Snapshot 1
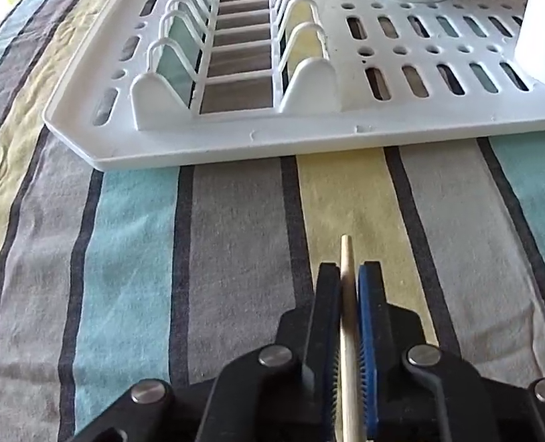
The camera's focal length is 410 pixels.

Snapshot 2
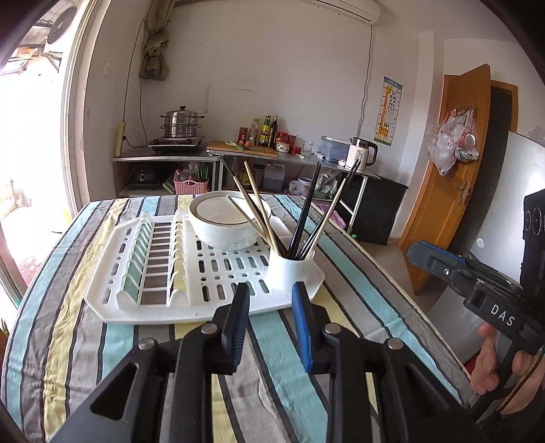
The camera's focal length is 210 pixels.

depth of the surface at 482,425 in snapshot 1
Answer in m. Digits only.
0.058
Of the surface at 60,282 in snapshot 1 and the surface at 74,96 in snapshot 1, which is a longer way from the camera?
surface at 74,96 in snapshot 1
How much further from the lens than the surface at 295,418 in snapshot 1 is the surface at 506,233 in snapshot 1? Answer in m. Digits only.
0.093
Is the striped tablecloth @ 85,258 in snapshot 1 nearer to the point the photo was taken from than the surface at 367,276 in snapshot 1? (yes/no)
No.
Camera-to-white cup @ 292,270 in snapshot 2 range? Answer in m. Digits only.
0.295
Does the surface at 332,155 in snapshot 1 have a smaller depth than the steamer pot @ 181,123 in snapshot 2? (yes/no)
Yes.
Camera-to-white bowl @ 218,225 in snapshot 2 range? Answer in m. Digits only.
0.331
